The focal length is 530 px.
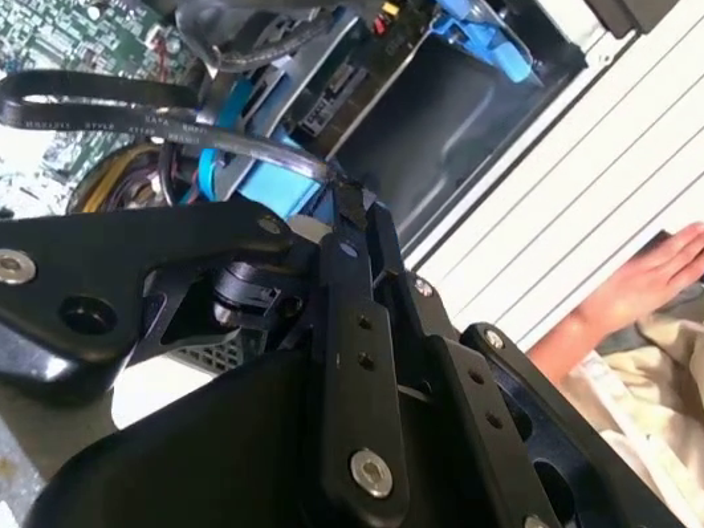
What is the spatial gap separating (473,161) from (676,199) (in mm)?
333

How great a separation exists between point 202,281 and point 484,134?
14.5cm

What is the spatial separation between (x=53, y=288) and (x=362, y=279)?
60mm

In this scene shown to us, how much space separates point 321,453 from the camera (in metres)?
0.06

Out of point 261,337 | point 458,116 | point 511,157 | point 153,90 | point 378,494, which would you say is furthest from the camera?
point 458,116

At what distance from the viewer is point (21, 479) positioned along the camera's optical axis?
6.0 cm

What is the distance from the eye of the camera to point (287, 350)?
90 mm

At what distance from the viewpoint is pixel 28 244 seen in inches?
2.84

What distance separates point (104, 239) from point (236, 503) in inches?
1.79

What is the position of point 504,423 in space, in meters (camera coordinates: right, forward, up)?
(0.024, 0.083, -0.025)

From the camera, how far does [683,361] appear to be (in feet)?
2.64

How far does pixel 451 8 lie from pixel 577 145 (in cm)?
26.7

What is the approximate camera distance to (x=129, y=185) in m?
0.25

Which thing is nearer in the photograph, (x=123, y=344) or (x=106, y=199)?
(x=123, y=344)

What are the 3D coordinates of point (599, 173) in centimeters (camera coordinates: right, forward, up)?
(19.3, 41.0, 7.1)

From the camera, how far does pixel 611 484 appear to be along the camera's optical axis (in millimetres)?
87

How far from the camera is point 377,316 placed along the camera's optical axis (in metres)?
0.10

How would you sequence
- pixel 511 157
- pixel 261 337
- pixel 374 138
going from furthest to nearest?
pixel 374 138 → pixel 511 157 → pixel 261 337

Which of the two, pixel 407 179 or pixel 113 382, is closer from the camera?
pixel 113 382

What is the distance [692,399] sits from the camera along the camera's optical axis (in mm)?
786

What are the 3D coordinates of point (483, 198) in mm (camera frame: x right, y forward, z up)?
(49, 195, 24)

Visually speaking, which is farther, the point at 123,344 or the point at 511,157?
the point at 511,157

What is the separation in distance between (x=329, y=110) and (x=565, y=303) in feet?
1.24
